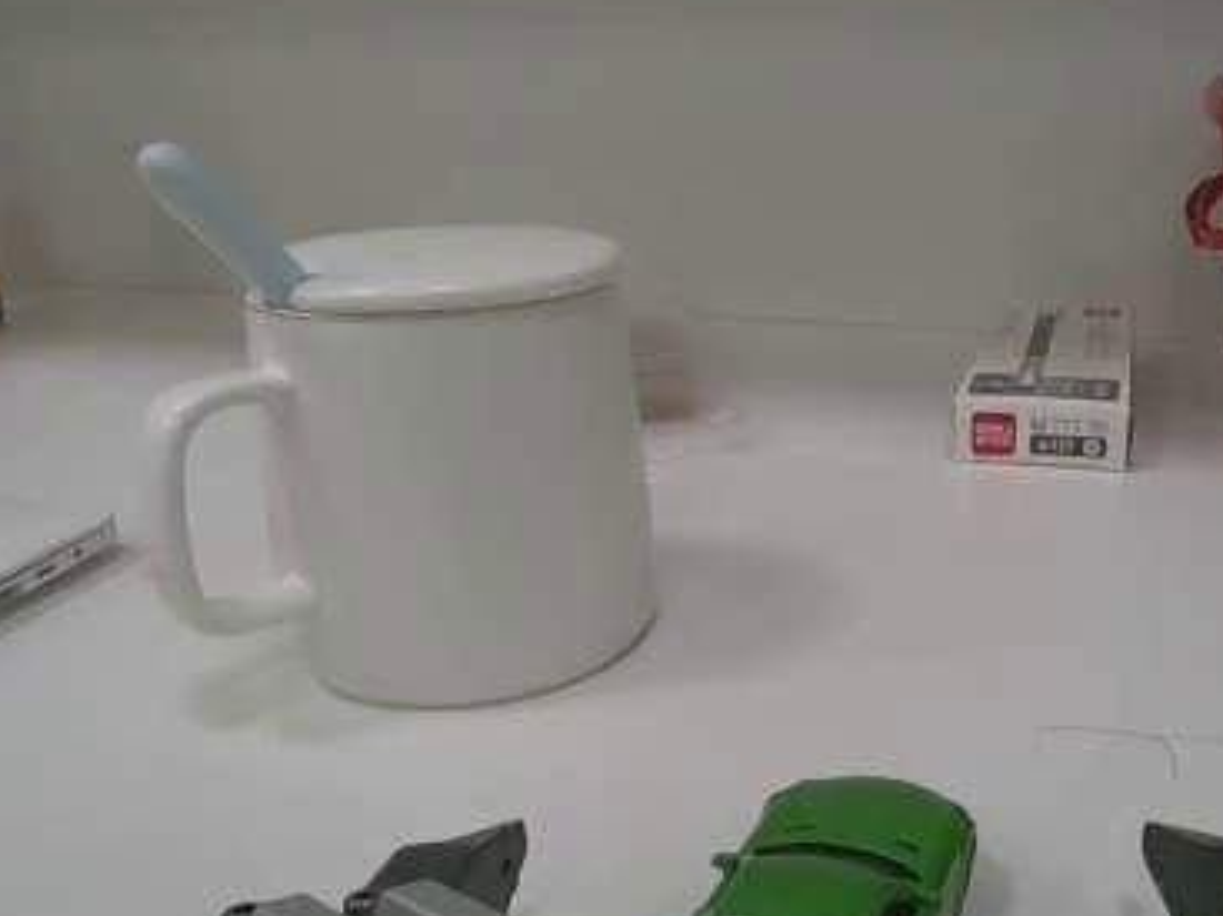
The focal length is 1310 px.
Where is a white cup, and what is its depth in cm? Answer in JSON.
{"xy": [444, 374], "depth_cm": 27.0}
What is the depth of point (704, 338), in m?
0.611
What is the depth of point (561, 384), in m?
0.284
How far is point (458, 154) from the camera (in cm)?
66.9
